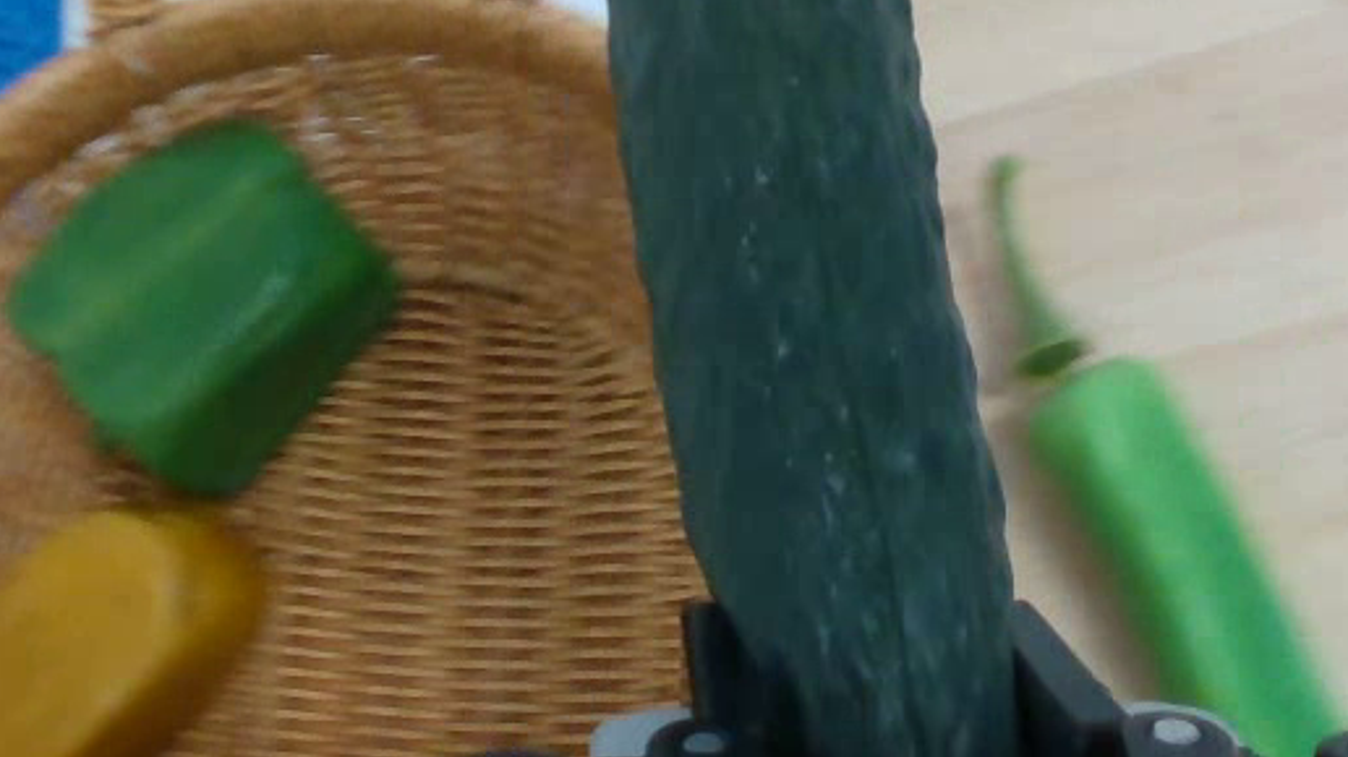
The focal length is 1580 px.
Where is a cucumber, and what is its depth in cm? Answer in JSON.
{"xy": [818, 405], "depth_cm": 16.1}
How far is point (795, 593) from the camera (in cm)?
16.0
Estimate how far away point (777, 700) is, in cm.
16.1
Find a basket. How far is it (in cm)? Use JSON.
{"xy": [427, 588], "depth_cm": 38.5}
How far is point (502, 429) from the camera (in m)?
0.39
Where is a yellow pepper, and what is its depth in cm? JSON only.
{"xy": [84, 659], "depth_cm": 34.6}
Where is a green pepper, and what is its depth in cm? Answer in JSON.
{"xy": [194, 332], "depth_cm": 34.5}
